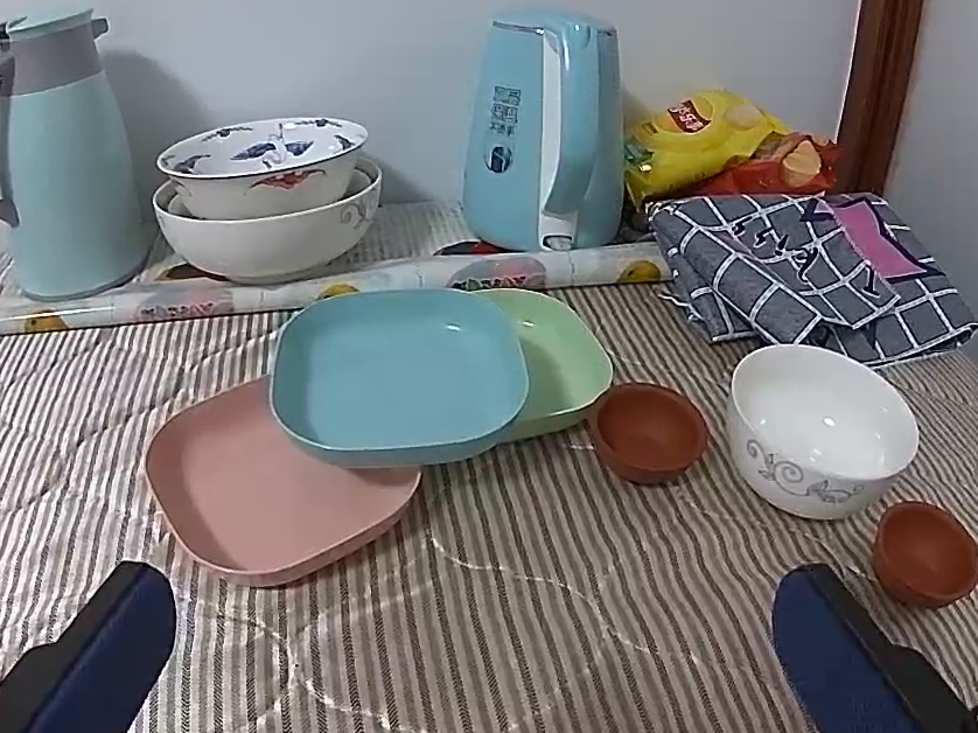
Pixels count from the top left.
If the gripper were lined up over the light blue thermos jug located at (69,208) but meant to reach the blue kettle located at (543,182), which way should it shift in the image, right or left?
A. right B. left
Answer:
A. right
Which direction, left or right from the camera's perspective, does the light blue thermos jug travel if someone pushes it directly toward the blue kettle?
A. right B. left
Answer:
A. right
